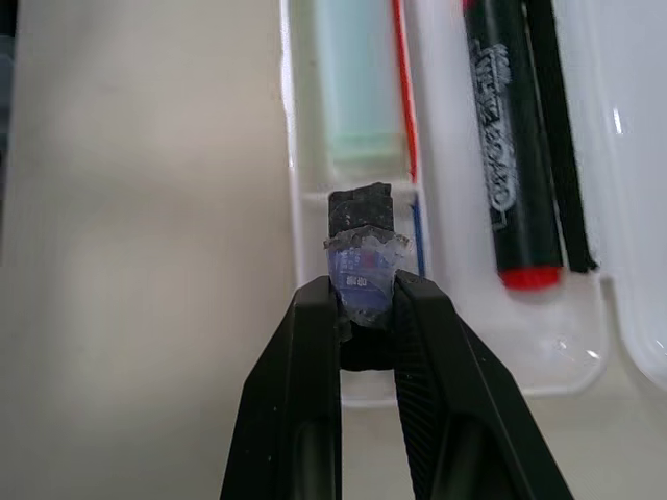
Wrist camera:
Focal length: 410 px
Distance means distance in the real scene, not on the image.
Question: Give me the direct distance from point <529, 208> to point <373, 133>.
Answer: 2.2 inches

Question: hey which is further back, point <393, 95> or point <244, 425>
Answer: Point <393, 95>

Question: If you stretched a string from point <297, 199> straight to point <244, 425>, how long would it be?
Answer: 3.7 inches

Question: For this image, determine the depth of point <373, 133>.
Answer: 5.6 inches

